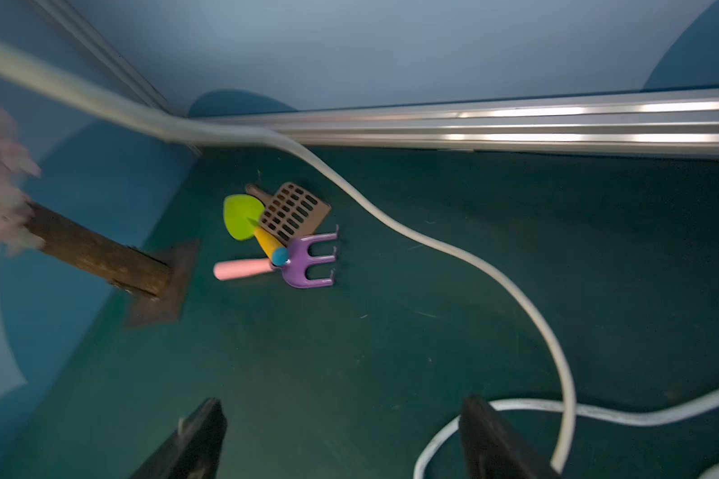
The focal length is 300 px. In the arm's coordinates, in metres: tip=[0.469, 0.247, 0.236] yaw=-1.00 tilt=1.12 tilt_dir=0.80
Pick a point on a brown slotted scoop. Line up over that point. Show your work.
Brown slotted scoop: at (295, 210)
Going straight down, the gripper lands at: (447, 452)
Gap right in the picture ≈ -0.160 m
Gap up in the picture ≈ 0.288 m
Picture right, in the arm's axes = (cos(yaw), sin(yaw)) = (cos(-1.00), sin(-1.00)) = (0.540, -0.841)
Picture up, in the arm's axes = (-sin(yaw), cos(yaw)) = (0.841, 0.540)
Move = gap right · picture right + gap up · picture up = -0.160 · (0.540, -0.841) + 0.288 · (0.841, 0.540) = (0.156, 0.290) m
Goal = tip + move = (0.469, 0.247) + (0.156, 0.290) = (0.625, 0.537) m
Length of the move = √(0.156² + 0.290²) = 0.329 m
Already lined up (within 0.02 m)? 0.329 ≥ 0.02, so no
